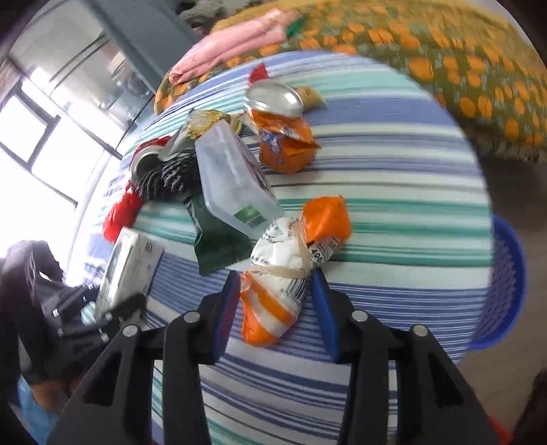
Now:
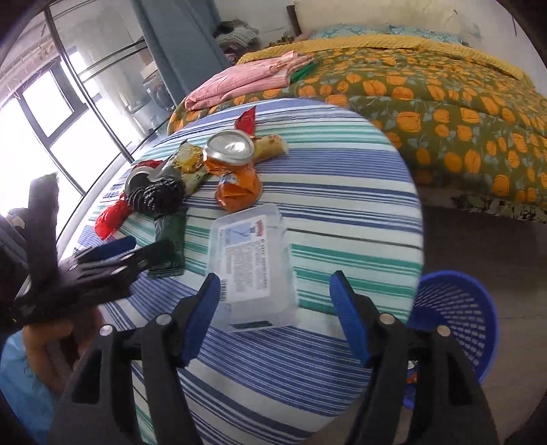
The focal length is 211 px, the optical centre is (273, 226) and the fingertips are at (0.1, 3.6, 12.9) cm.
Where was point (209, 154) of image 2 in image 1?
[256, 108]
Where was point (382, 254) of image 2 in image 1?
[454, 198]
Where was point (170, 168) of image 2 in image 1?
[185, 141]
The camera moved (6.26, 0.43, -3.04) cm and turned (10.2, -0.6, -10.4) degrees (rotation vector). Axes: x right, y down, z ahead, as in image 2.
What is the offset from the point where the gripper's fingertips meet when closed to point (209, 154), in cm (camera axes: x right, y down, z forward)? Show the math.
Match in image 1: (256, 108)
Lens distortion: too large to triangulate
Estimated depth ≈ 18.5 cm
Right of the camera ≈ -6.0 cm
Down from the camera ≈ -6.8 cm
From the fingertips = (right, down, depth) - fingertips = (-6.0, -6.8, 18.5) - (0.1, 3.6, 12.9) = (-6.1, -10.4, 5.6) cm
Between the fingers? no
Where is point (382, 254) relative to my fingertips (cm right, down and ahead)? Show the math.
Match in image 1: (454, 198)
Lens distortion: too large to triangulate
Estimated depth ≈ 14.3 cm
Right of the camera ≈ 8.3 cm
Down from the camera ≈ 2.1 cm
From the fingertips = (right, down, depth) - fingertips = (8.3, 2.1, 14.3) - (0.1, 3.6, 12.9) = (8.2, -1.5, 1.4) cm
Between the fingers? no
